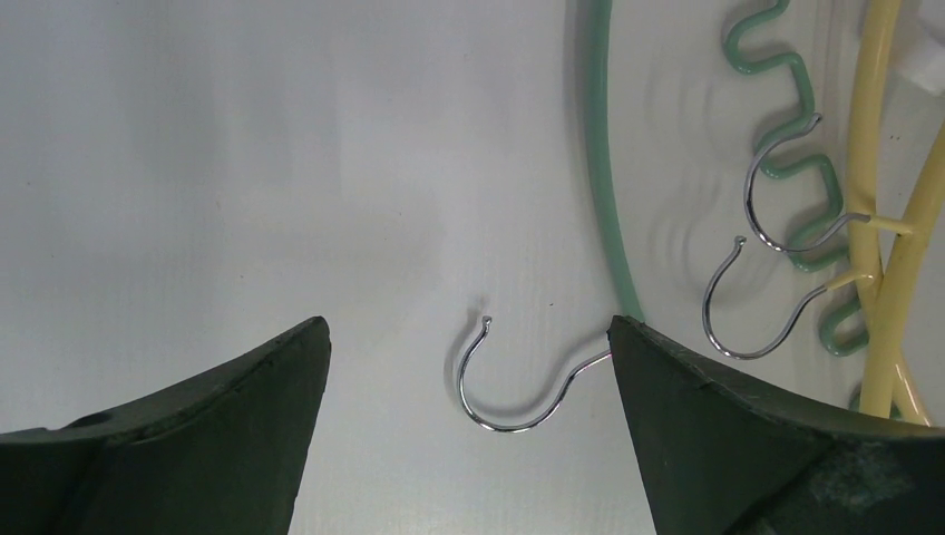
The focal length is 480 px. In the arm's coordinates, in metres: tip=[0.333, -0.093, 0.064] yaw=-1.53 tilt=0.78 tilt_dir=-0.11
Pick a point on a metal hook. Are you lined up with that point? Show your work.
Metal hook: pixel (484, 424)
Spot straight below the gripper: (452, 296)
Error right in the image ≈ 0.014 m
Error up in the image ≈ -0.058 m
Image right, in the arm's axes = (cos(yaw), sin(yaw)) = (cos(-1.53), sin(-1.53)) = (0.041, -0.999)
Image up, in the arm's axes = (-sin(yaw), cos(yaw)) = (0.999, 0.041)
Move = error right × image right + error up × image up = 0.014 × (0.041, -0.999) + (-0.058) × (0.999, 0.041) = (-0.057, -0.016) m
Goal = tip + move = (0.333, -0.093) + (-0.057, -0.016) = (0.276, -0.109) m
Distance to move = √((-0.057)² + (-0.016)²) = 0.059 m
Lined up (within 0.02 m)? 0.059 ≥ 0.02, so no
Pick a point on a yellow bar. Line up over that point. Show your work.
Yellow bar: pixel (887, 328)
Spot straight below the gripper: (452, 296)
Error right in the image ≈ 0.191 m
Error up in the image ≈ -0.017 m
Image right, in the arm's axes = (cos(yaw), sin(yaw)) = (cos(-1.53), sin(-1.53)) = (0.041, -0.999)
Image up, in the arm's axes = (-sin(yaw), cos(yaw)) = (0.999, 0.041)
Move = error right × image right + error up × image up = 0.191 × (0.041, -0.999) + (-0.017) × (0.999, 0.041) = (-0.009, -0.192) m
Goal = tip + move = (0.333, -0.093) + (-0.009, -0.192) = (0.324, -0.285) m
Distance to move = √((-0.009)² + (-0.192)²) = 0.192 m
Lined up before moving (within 0.02 m)? 0.192 ≥ 0.02, so no
